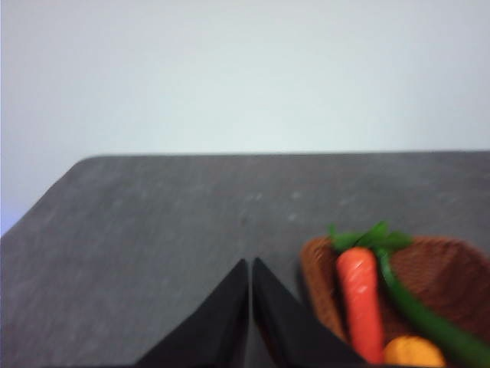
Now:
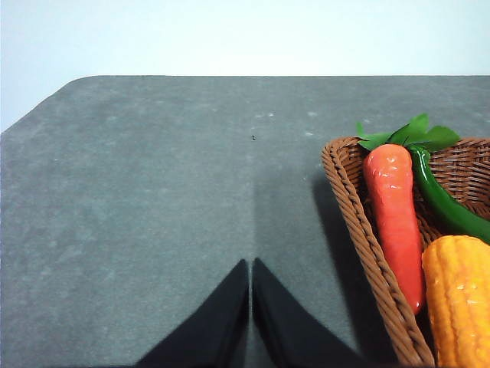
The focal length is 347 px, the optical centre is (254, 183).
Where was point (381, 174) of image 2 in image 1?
[349, 277]
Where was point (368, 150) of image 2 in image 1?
[339, 252]
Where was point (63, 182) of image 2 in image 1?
[76, 274]
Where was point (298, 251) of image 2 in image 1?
hidden
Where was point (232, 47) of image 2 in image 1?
[224, 130]
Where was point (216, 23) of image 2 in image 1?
[210, 111]
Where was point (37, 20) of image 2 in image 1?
[49, 109]
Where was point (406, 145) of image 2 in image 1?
[371, 246]
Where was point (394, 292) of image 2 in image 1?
out of view
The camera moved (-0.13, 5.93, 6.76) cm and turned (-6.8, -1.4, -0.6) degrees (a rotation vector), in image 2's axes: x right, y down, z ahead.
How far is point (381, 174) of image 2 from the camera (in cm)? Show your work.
In image 1: (349, 277)
Lens distortion: small
With the camera's turn undone = (349, 277) rotated by (6.8, 1.4, 0.6) degrees = (355, 235)
Disparity in y = 235 - 174 = 61 px
Pixels from centre = 235 - 183 = 52 px
Depth = (focal length * move down - pixels from centre * move ahead) / disparity = (347 * 5.93 - 52 * 6.76) / 61 = (2057.71 - 351.52) / 61 = 1706.19 / 61 = 28.0 cm
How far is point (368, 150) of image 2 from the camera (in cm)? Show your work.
In image 1: (339, 252)
Lens distortion: small
With the camera's turn undone = (339, 252) rotated by (6.8, 1.4, 0.6) degrees = (346, 211)
Disparity in y = 211 - 150 = 61 px
Pixels from centre = 211 - 183 = 28 px
Depth = (focal length * move down - pixels from centre * move ahead) / disparity = (347 * 5.93 - 28 * 6.76) / 61 = (2057.71 - 189.28) / 61 = 1868.43 / 61 = 30.6 cm
